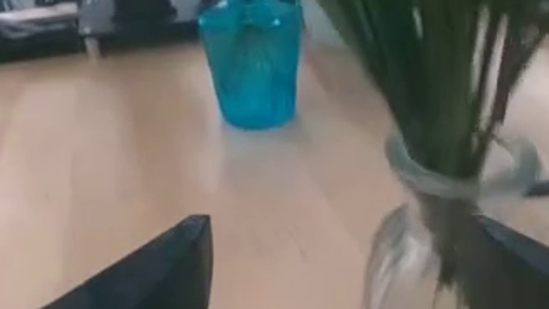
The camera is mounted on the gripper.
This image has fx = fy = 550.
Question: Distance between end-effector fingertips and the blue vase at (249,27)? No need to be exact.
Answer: approx. 26 centimetres

